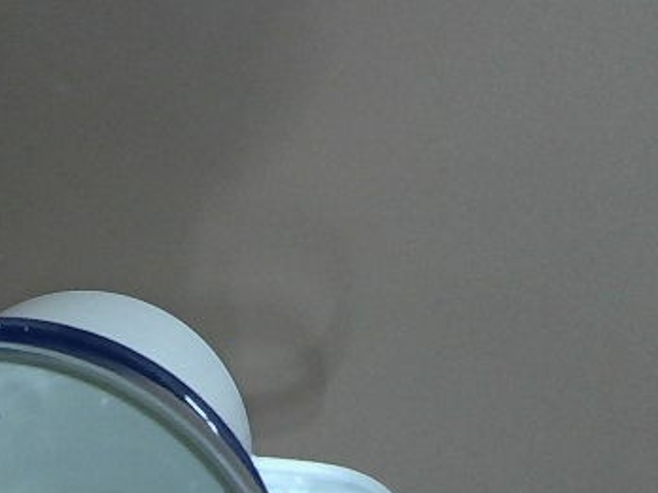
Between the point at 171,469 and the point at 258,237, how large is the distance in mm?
96

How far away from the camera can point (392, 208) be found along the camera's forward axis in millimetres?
265

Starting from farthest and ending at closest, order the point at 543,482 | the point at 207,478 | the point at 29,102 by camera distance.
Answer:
the point at 543,482 → the point at 29,102 → the point at 207,478

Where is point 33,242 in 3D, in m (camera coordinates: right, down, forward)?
(-0.088, -0.001, 0.255)

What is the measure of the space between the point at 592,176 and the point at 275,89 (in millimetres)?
98

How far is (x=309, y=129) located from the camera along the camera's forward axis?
0.26 metres

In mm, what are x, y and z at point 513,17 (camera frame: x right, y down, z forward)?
(54, -68, 264)

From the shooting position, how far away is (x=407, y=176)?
264mm

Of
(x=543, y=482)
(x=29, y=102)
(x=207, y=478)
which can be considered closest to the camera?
(x=207, y=478)

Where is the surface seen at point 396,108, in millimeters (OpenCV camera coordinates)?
(20, -41, 262)

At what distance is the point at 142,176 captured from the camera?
0.26 meters

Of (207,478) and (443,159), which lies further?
(443,159)

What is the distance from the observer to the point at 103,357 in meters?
0.17

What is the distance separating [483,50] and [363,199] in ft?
0.18

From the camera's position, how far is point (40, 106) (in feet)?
0.83

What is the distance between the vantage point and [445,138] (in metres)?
0.27

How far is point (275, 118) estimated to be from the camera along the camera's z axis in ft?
0.85

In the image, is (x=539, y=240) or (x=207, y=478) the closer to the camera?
(x=207, y=478)

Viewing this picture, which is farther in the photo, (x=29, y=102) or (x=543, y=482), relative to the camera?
(x=543, y=482)

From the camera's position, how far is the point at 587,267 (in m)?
0.27

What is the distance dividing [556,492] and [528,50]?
13.2cm

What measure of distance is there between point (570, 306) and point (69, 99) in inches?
6.35

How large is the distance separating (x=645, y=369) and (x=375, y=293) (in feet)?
0.27
